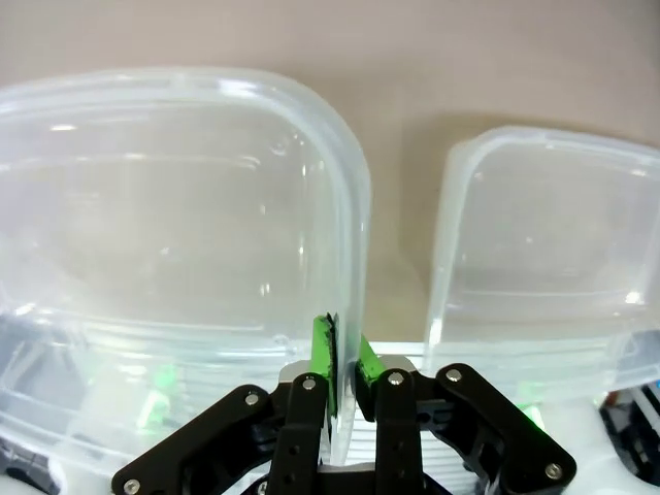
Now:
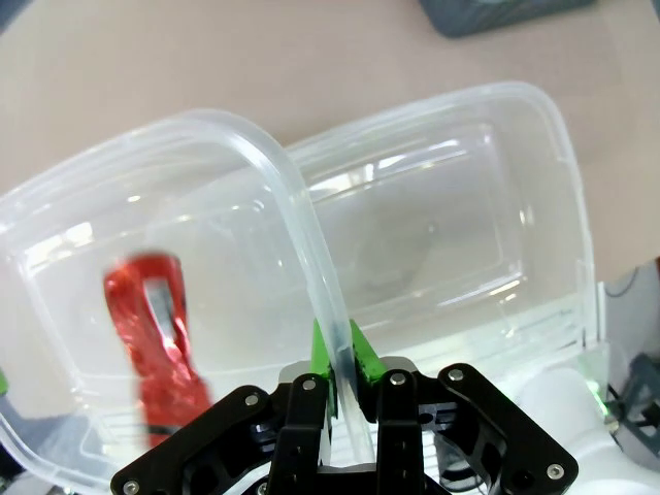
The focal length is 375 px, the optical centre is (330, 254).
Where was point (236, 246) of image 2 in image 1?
[458, 188]
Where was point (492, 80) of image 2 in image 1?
out of view
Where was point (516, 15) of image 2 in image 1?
out of view
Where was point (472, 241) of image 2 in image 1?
[626, 268]
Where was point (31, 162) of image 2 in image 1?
out of view
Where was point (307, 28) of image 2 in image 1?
[606, 21]
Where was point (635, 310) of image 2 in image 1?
hidden
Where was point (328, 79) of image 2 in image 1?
[605, 78]
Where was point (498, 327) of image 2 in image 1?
[603, 341]
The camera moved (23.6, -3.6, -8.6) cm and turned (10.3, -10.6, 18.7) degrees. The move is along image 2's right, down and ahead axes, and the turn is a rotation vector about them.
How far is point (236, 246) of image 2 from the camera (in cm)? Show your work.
Match in image 1: (458, 188)
Lens distortion: too large to triangulate
Depth by eye: about 36.4 cm
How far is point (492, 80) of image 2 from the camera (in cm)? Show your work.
Match in image 1: out of view, so can't triangulate
Depth by eye: about 30.0 cm
